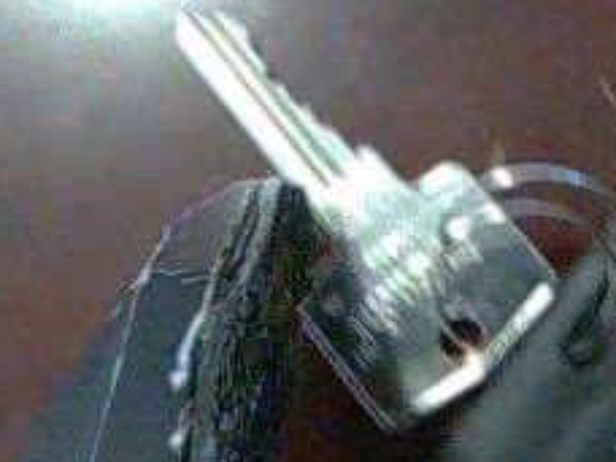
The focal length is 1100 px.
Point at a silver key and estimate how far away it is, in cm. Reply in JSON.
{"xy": [371, 244], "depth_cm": 11.6}
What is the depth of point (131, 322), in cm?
8.4
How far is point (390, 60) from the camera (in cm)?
13.2
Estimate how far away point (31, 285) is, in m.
0.128
